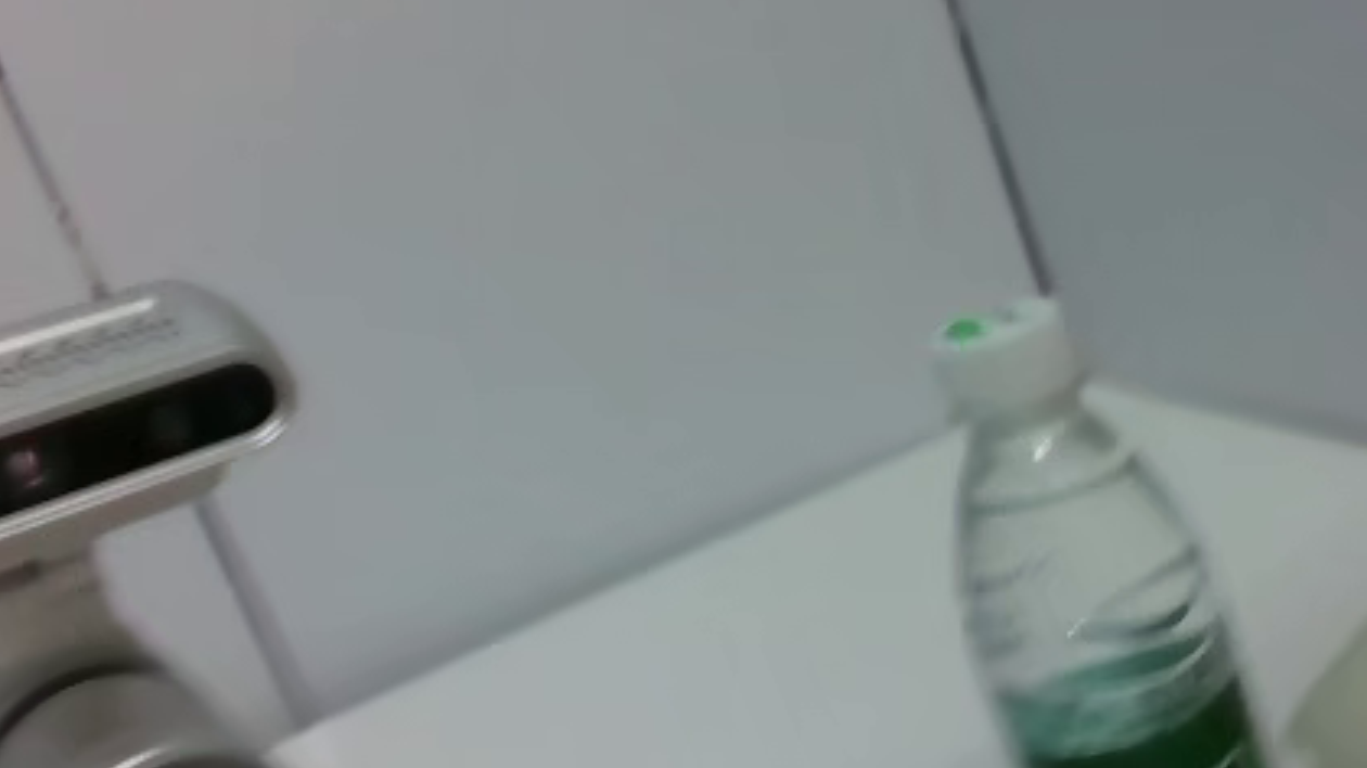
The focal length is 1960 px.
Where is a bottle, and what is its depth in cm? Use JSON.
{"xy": [1118, 730], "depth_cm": 43.6}
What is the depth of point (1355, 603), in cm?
65.0
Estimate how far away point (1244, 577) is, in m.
0.697
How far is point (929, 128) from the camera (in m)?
0.931
